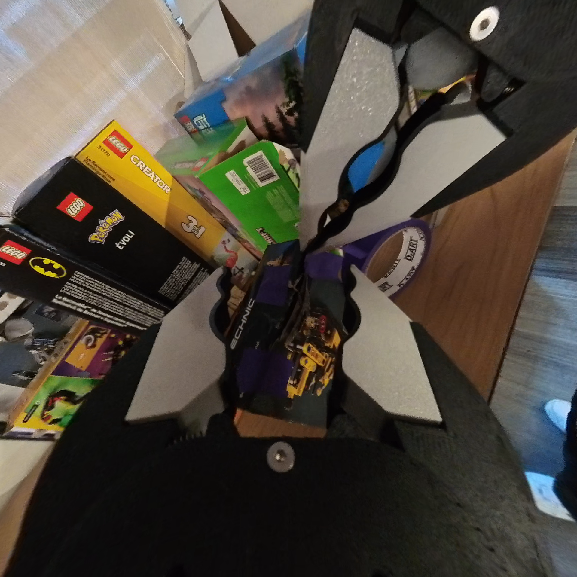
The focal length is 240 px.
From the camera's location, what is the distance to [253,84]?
23.4cm

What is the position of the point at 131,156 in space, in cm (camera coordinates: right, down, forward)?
(-17.5, -14.6, 26.9)

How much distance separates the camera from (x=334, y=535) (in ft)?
0.133

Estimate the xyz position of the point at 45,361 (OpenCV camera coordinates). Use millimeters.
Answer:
(-341, 103, 339)

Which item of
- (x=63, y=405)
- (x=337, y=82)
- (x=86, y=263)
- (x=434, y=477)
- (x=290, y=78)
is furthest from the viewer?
(x=63, y=405)

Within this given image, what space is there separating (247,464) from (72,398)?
0.412m

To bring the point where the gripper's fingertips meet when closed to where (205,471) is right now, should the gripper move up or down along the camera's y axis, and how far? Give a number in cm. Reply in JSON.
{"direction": "down", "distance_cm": 5.1}

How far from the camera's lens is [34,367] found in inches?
13.37

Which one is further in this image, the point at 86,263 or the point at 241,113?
the point at 241,113

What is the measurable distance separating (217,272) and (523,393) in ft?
4.715

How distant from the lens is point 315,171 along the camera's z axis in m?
0.110

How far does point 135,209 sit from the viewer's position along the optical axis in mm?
269

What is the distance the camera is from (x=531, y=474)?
0.894 m

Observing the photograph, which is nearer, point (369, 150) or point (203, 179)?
point (203, 179)

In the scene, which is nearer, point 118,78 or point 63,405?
point 63,405

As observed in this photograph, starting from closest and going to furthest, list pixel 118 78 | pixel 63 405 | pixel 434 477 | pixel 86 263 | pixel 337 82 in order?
pixel 434 477, pixel 337 82, pixel 86 263, pixel 63 405, pixel 118 78

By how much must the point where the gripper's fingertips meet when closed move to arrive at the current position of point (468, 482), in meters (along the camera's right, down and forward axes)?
(0.038, 0.054, -0.103)

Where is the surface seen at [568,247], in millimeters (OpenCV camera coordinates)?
(1379, -201, 1193)

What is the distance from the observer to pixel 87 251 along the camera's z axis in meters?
0.248

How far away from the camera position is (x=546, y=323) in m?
1.095

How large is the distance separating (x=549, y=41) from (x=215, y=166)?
233 millimetres

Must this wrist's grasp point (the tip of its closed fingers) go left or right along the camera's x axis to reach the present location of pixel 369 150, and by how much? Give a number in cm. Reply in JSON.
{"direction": "right", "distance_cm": 9.4}

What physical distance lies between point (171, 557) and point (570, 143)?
1.436 feet

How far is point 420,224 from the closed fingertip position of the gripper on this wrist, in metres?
0.149

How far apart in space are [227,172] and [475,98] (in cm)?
21.0

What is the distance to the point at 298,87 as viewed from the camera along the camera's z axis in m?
0.211

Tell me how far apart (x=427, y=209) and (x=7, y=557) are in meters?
0.745
